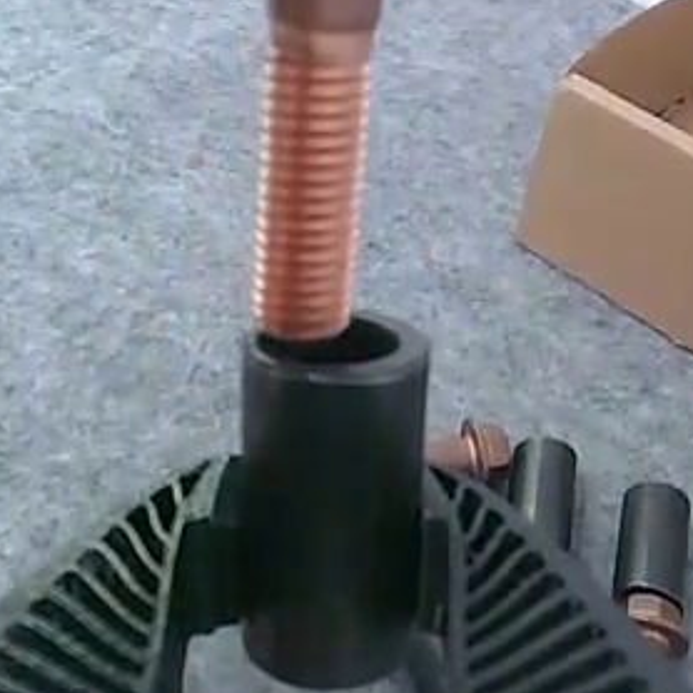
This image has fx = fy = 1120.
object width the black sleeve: 20 mm
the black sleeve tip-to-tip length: 41 mm
